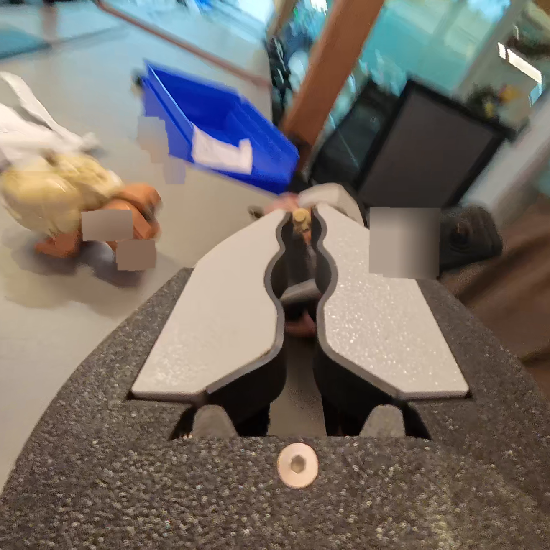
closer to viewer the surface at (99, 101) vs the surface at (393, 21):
The surface at (99, 101)
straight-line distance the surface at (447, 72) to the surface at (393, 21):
138 cm
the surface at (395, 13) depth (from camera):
371 cm
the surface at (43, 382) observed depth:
24 cm
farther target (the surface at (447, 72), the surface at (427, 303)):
The surface at (447, 72)
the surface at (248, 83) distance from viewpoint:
142 cm
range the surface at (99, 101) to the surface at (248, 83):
88 cm
